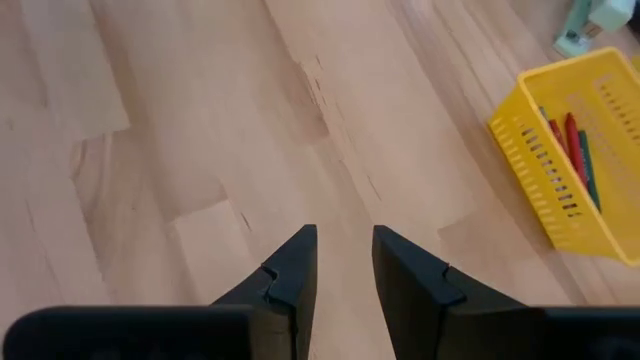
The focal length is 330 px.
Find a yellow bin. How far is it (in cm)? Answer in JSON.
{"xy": [587, 85], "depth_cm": 29.0}
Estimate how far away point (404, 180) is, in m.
0.262
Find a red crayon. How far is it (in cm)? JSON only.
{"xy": [570, 125], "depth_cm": 30.1}
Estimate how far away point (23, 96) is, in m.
0.231
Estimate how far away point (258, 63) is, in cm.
27.2
